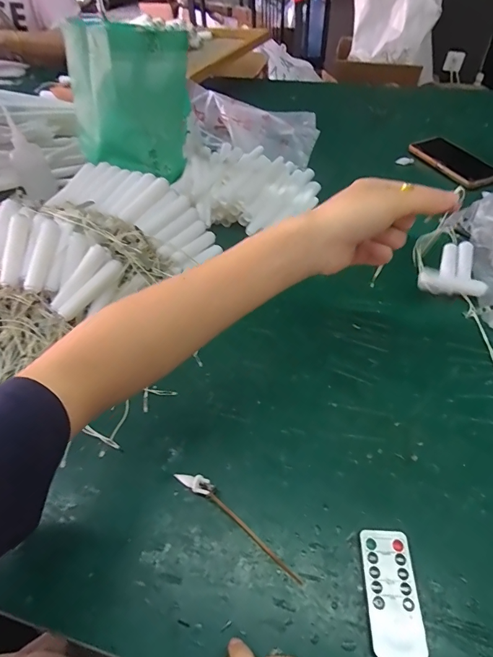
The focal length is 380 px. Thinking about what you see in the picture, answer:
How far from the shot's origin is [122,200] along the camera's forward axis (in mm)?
517

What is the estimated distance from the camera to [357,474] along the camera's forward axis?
363mm

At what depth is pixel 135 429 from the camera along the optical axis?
15.79 inches

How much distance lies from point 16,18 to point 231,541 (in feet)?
5.120

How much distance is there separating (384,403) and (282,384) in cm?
11.1

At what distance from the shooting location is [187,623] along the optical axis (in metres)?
0.294

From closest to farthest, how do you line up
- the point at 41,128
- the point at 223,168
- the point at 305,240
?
the point at 305,240
the point at 223,168
the point at 41,128

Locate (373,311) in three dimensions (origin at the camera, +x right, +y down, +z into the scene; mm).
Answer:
(164, -22, 497)

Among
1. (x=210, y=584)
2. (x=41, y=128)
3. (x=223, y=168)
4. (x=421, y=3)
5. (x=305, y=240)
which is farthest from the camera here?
(x=421, y=3)

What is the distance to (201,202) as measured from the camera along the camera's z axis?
58.4cm

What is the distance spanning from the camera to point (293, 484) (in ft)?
1.172

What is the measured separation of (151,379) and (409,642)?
0.269 meters

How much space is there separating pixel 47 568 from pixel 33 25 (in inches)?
60.19

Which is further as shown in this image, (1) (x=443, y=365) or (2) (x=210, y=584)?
(1) (x=443, y=365)

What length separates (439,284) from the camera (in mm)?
510

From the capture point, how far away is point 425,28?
1960mm

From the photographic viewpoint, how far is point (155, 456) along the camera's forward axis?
38.3 cm

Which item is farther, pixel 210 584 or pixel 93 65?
pixel 93 65

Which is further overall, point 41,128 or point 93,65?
point 41,128

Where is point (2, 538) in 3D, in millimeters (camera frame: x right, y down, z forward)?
(-157, 135, 246)

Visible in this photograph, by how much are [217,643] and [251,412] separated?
19.2 centimetres

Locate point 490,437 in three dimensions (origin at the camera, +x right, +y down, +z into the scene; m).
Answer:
(0.242, 0.108, 0.382)

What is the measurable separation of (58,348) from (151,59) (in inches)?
18.24
